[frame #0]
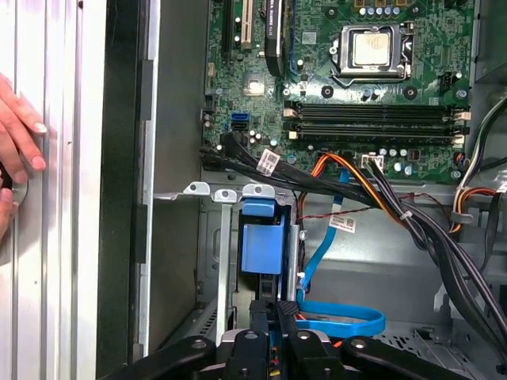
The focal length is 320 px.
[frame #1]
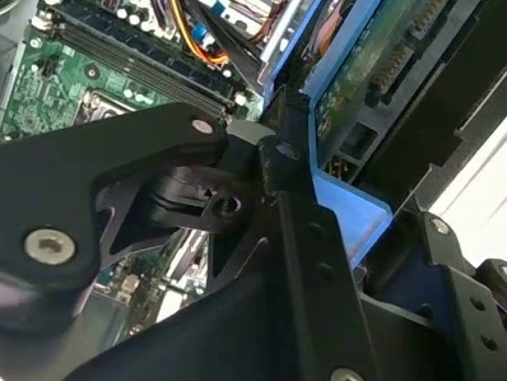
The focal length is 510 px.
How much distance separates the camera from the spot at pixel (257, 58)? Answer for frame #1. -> 12.2 inches
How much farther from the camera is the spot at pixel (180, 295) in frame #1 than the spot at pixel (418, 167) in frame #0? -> 8.0 inches
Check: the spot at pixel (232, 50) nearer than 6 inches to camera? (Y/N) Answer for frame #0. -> N
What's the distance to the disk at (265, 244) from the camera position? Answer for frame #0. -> 6.7 inches
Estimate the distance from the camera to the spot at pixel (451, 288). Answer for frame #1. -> 3.9 inches
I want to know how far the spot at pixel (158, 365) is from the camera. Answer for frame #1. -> 2.7 inches
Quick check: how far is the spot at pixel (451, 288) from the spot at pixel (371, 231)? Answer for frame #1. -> 1.4 inches
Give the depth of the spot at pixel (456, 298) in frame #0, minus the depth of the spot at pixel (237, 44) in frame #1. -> -4.6 inches
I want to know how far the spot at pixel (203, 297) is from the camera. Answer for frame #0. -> 13.0 inches
